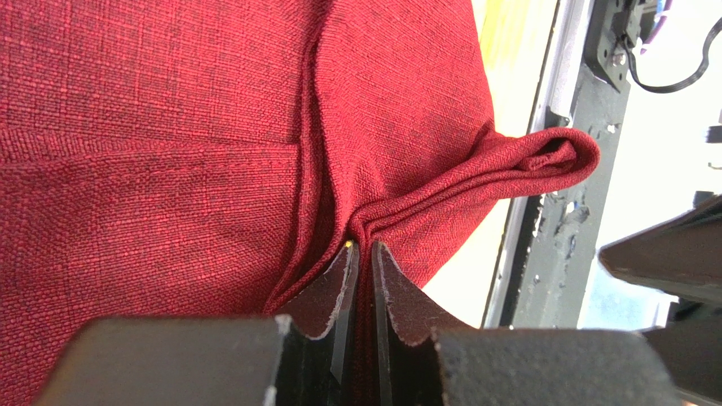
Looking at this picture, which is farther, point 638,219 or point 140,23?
point 638,219

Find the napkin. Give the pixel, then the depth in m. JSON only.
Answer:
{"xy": [170, 127], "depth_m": 0.105}

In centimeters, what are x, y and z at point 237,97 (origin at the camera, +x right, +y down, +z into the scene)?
(-4.1, -3.4, 11.5)

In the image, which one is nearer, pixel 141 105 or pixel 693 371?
pixel 141 105

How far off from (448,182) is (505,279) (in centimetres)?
13.9

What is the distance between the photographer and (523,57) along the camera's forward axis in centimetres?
22.2

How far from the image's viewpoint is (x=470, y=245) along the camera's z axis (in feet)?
0.70

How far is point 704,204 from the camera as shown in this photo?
127 millimetres

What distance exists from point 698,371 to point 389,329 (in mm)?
153

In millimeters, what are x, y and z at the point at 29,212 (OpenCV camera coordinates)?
(-81, 1, 87)

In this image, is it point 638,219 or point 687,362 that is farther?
point 638,219

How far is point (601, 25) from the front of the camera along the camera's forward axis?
26.6 cm

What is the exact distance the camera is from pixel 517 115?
0.23 meters

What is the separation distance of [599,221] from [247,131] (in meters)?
0.33

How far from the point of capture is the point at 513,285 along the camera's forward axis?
0.861ft

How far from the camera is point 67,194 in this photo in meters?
0.09

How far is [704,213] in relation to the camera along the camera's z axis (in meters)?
0.12

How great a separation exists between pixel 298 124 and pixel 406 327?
3.36 inches
